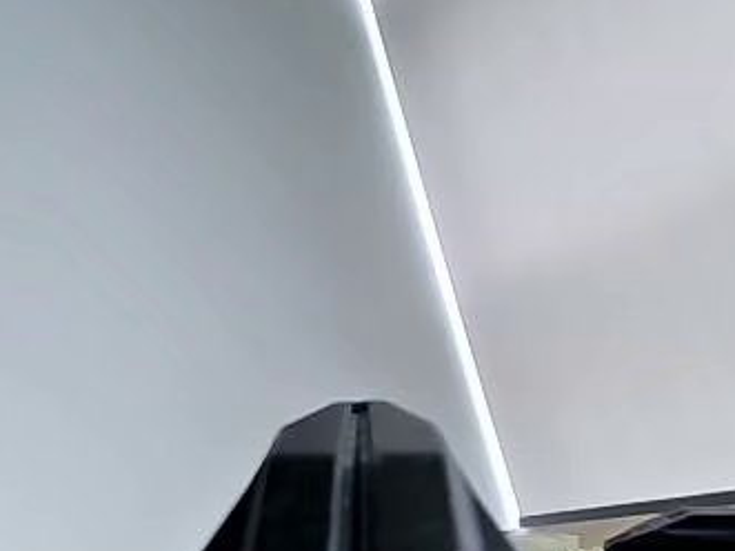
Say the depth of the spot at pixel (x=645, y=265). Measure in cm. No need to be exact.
About 92 centimeters

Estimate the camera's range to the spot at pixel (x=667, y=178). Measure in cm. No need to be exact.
About 90 centimeters

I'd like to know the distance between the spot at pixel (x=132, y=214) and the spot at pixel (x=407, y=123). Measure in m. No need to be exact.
About 0.51 meters

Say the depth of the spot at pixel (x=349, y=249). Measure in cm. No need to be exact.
About 103 centimeters

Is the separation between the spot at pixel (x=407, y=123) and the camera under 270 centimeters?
Yes

